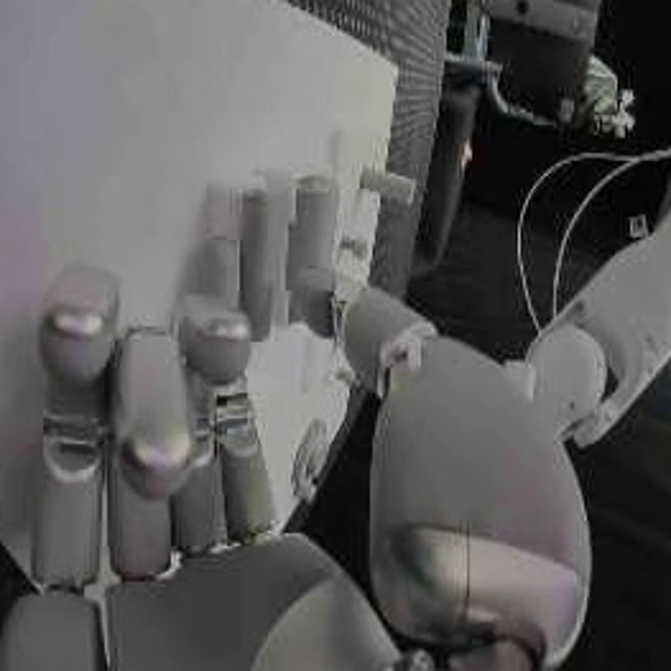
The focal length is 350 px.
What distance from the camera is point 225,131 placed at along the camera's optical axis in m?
0.121

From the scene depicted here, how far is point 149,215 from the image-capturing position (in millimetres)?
99

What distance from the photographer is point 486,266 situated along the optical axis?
2157 millimetres

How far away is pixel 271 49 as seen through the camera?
131 mm

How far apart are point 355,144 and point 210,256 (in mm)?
159

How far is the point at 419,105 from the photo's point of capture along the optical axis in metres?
0.456

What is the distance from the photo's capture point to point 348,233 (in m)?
0.276

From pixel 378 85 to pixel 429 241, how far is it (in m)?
1.483

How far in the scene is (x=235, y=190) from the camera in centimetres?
13.7

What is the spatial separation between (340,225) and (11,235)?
21.4cm

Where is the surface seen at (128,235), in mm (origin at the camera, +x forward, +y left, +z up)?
(93, 64, 26)

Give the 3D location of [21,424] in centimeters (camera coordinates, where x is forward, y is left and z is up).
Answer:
(7.0, 8.8, -2.1)

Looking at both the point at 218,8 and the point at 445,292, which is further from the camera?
the point at 445,292

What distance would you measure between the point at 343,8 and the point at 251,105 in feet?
0.384

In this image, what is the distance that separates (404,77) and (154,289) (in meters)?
0.361

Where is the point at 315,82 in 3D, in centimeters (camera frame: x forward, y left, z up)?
(17.1, 0.8, 11.1)

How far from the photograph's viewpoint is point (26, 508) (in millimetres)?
74

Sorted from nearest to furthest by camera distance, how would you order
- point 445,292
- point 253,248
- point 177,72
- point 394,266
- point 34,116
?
point 34,116, point 177,72, point 253,248, point 394,266, point 445,292

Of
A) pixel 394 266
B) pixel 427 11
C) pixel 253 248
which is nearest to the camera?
pixel 253 248

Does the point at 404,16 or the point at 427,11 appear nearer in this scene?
the point at 404,16

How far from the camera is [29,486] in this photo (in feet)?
0.244

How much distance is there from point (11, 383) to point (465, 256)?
2.377 m

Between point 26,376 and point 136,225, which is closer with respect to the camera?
point 26,376
